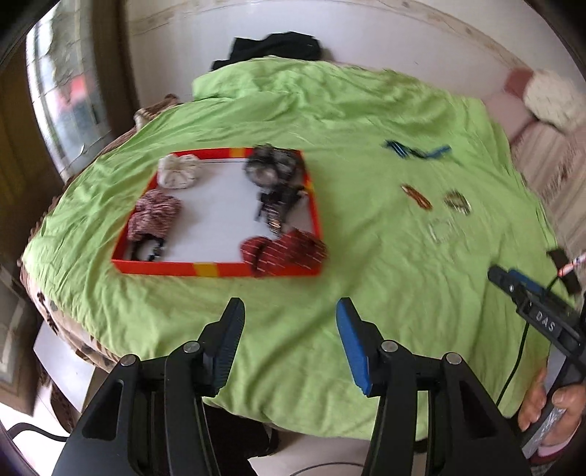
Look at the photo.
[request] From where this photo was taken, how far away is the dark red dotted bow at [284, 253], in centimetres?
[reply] 20.4 centimetres.
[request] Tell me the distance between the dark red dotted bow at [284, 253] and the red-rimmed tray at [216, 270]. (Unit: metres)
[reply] About 0.083 metres apart.
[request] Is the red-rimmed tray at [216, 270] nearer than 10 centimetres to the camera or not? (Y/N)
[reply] N
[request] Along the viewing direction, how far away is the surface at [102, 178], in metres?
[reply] Looks like 0.354 metres.
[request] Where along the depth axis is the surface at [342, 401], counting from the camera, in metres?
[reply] Close to 0.176 metres.
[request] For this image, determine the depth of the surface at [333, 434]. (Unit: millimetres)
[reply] Its depth is about 164 millimetres.
